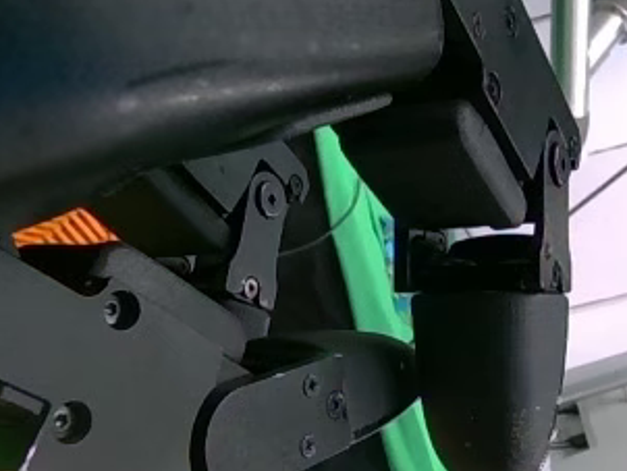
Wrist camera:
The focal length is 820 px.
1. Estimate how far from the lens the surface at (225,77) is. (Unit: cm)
7 cm
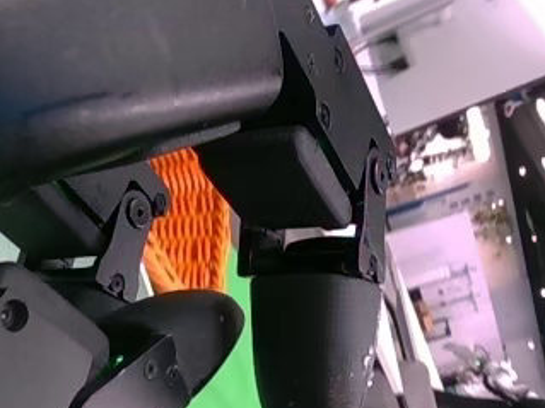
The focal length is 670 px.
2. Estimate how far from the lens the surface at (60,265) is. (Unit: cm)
13 cm
